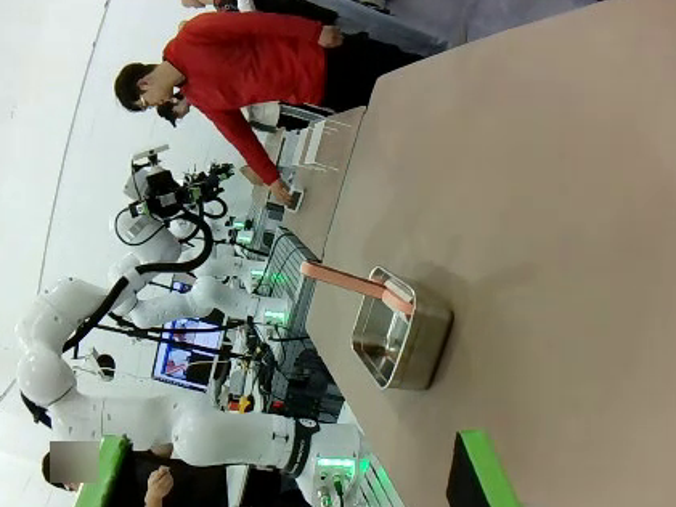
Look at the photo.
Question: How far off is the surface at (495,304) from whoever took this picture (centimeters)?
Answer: About 59.1cm.

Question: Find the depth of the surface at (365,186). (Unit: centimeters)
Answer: About 114.6cm.

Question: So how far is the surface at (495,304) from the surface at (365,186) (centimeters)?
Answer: About 59.5cm.

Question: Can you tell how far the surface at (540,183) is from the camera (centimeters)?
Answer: About 56.6cm.

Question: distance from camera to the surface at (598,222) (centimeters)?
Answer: About 46.6cm.

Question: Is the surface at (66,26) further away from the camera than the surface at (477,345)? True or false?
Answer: True.

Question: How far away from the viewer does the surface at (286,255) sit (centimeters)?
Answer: About 260.3cm.

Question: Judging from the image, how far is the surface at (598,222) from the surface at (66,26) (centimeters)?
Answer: About 439.8cm.

